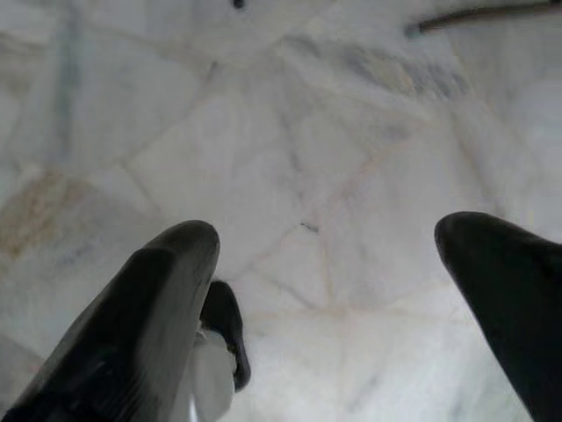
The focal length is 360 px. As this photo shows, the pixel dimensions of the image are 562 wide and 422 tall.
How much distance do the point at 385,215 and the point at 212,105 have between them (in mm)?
403

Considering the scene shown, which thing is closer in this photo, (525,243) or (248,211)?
(525,243)

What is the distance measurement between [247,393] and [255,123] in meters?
0.50

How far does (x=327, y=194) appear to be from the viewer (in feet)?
2.22

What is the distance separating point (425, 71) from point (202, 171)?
1.626ft

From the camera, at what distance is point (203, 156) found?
2.253 ft

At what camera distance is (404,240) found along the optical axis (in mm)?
667

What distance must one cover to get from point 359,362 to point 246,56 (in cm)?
63.2

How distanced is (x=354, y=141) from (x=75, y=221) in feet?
1.82

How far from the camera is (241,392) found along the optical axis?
633 millimetres

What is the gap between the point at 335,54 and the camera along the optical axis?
721 mm

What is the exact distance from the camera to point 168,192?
26.59 inches

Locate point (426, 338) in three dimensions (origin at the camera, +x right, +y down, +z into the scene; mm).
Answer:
(263, 238, 644)

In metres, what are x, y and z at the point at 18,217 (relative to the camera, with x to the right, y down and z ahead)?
(-0.504, 0.019, 0.669)

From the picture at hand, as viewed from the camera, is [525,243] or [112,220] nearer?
[525,243]

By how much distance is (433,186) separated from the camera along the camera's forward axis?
0.68 meters

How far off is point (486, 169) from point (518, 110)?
0.17 m

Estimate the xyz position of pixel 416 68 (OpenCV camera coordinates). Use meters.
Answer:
(0.274, -0.285, 0.721)

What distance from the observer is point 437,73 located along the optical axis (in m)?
0.72

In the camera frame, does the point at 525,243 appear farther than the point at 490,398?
No

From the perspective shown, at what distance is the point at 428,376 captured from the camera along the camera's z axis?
636mm
